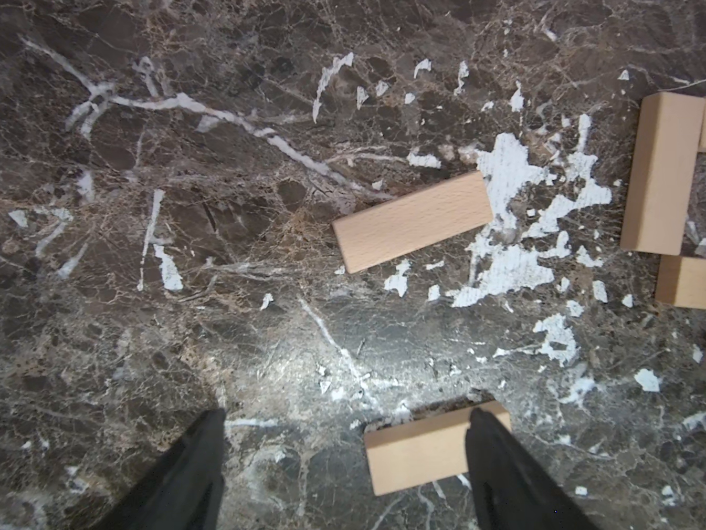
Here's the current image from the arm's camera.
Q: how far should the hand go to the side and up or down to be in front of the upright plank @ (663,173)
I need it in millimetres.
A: Shift 190mm to the right and 22mm up.
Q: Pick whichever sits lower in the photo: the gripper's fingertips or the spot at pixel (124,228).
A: In the photo, the gripper's fingertips appear lower than the spot at pixel (124,228).
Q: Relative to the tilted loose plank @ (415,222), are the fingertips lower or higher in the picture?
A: In the picture, the fingertips appear lower than the tilted loose plank @ (415,222).
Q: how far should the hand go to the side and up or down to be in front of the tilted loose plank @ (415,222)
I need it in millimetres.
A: Shift 39mm to the right and 2mm up.
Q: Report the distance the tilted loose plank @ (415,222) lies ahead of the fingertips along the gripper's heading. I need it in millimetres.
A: It's 118mm.
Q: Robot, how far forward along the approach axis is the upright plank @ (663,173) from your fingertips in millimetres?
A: Close to 141mm.
